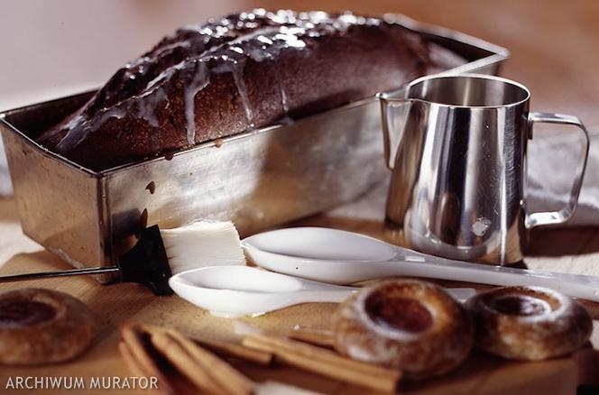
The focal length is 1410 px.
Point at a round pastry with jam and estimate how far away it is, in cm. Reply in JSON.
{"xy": [405, 328], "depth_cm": 56.1}
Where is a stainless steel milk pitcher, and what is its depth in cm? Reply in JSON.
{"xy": [465, 166], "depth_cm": 64.0}
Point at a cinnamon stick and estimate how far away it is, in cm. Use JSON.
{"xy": [326, 362], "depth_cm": 56.1}
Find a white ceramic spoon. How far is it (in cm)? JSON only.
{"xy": [258, 290], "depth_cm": 61.3}
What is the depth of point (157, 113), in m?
0.652
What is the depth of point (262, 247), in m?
0.642
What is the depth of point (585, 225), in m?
0.705
